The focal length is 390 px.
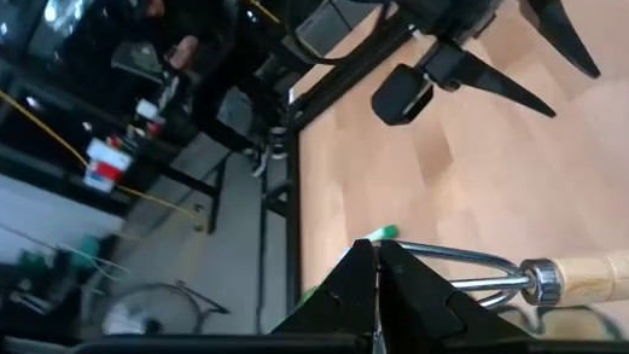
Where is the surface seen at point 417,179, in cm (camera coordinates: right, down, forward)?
(13.7, 0.3, 51.4)

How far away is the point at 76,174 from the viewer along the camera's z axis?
440.7 centimetres

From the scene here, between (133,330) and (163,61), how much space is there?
1671 mm

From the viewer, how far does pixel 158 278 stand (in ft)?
11.094

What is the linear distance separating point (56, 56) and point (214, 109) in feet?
5.903

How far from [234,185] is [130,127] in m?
0.820

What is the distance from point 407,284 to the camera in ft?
0.248

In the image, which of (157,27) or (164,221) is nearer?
(157,27)

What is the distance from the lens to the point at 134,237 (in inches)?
173.74

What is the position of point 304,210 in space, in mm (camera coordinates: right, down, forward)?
(-16, 59, 681)

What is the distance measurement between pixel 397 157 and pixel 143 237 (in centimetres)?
416.1

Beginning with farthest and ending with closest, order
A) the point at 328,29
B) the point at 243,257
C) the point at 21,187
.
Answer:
the point at 21,187 → the point at 328,29 → the point at 243,257

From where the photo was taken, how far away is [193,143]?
4.183 m

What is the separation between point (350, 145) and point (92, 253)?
4795 millimetres

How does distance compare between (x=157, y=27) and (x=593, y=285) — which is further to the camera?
(x=157, y=27)

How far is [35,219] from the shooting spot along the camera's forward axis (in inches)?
171.05

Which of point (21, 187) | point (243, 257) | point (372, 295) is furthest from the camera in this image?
point (21, 187)

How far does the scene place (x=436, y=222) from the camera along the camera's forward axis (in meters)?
0.459

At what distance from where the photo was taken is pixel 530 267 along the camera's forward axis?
0.409 ft

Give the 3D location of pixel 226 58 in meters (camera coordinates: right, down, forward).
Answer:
(-0.440, -0.595, 2.011)

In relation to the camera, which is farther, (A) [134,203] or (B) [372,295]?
(A) [134,203]

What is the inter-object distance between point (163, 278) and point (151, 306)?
41.71 inches

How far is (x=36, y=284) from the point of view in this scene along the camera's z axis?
3979 mm
